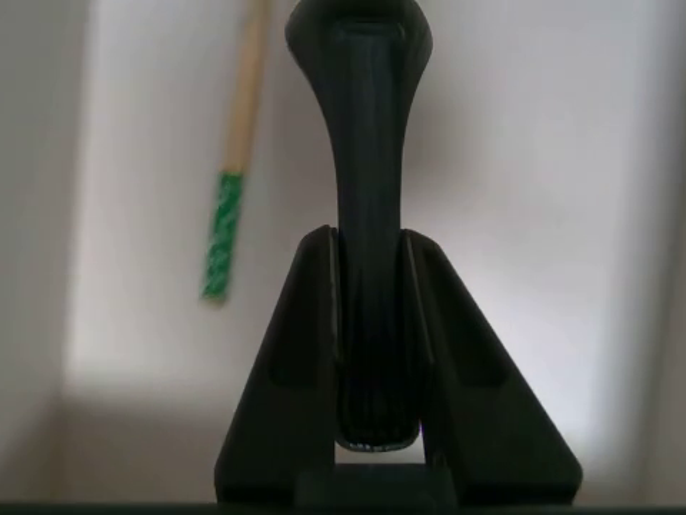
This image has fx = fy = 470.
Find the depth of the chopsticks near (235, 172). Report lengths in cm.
26.4 cm.
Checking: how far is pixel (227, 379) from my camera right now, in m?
0.284 m.
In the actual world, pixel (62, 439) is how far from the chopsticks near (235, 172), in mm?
208 mm.
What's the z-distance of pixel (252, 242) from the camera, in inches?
10.8 in.
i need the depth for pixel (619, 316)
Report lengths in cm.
26.9 cm.
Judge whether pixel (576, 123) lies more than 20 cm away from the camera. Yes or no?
Yes.
